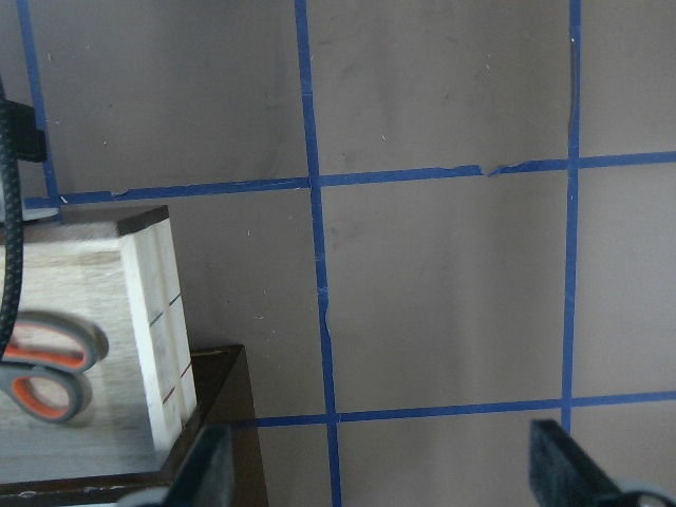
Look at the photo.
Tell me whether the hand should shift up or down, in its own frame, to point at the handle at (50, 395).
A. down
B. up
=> A. down
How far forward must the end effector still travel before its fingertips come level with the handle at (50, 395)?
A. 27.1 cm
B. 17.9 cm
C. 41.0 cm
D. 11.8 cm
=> B. 17.9 cm
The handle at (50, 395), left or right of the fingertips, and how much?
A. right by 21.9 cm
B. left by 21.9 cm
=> B. left by 21.9 cm
